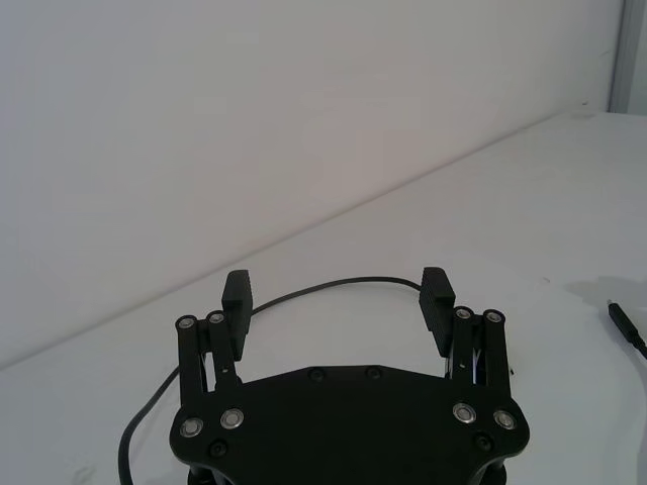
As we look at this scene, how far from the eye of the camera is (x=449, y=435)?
95 mm

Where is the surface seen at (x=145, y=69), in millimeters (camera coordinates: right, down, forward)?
(-160, -158, 356)

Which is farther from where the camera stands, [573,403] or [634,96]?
[634,96]

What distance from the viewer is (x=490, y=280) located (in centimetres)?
36.4

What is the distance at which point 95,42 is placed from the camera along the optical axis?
330 millimetres

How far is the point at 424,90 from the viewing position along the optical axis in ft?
1.756

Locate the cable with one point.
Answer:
(303, 293)

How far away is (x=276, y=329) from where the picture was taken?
368 millimetres

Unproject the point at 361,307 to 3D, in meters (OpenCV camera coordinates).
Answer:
(0.036, 0.059, 0.368)

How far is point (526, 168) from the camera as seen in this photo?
1.796 ft

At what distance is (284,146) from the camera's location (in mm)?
454

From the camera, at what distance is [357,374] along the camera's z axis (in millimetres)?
112

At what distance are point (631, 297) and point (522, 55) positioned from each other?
45.4 centimetres

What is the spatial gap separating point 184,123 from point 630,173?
1.673 feet

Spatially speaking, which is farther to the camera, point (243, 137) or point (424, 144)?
point (424, 144)

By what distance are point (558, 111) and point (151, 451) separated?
78.4 cm

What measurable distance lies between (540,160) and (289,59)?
14.91 inches

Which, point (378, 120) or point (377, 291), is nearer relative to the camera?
point (377, 291)
